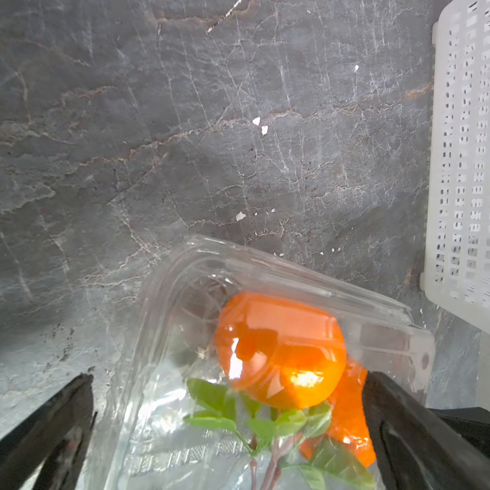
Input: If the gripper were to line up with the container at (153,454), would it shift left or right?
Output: Left
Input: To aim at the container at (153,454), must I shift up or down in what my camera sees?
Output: Down
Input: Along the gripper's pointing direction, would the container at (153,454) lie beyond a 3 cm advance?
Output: No
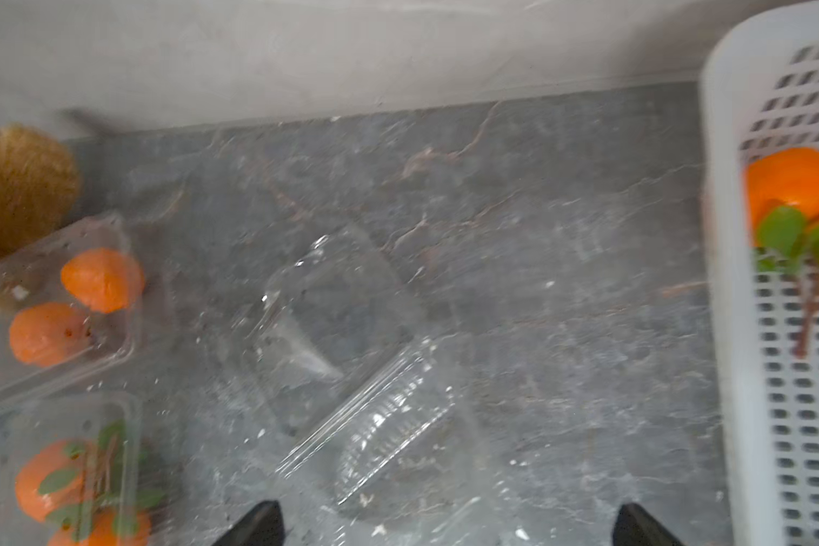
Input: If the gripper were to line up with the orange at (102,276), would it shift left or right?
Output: Left
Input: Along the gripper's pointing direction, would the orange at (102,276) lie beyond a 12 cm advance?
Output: Yes
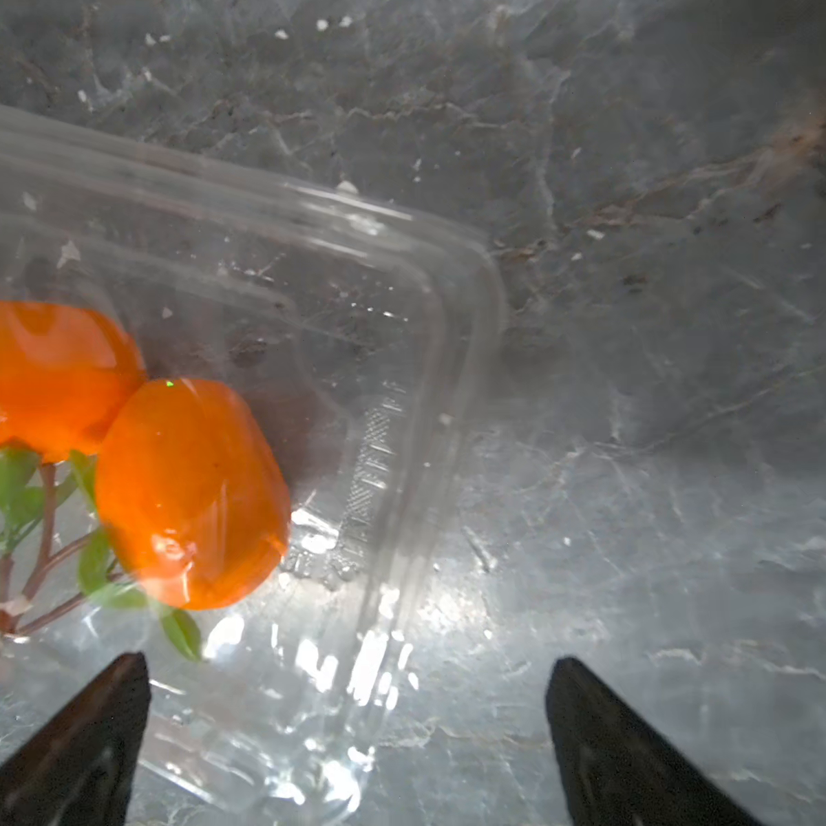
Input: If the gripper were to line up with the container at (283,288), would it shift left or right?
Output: Left
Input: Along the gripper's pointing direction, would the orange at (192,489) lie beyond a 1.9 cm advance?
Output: Yes
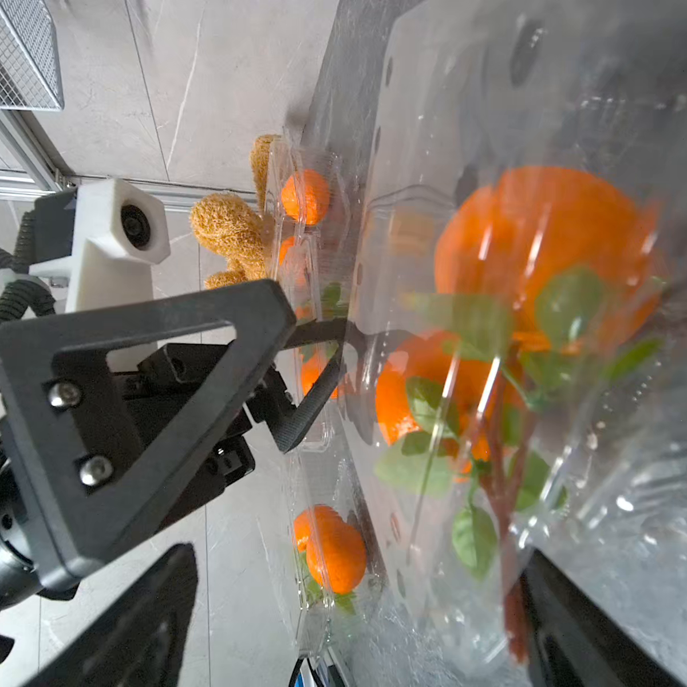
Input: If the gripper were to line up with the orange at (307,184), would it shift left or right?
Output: Left
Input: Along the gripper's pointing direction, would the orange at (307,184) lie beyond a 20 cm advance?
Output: Yes
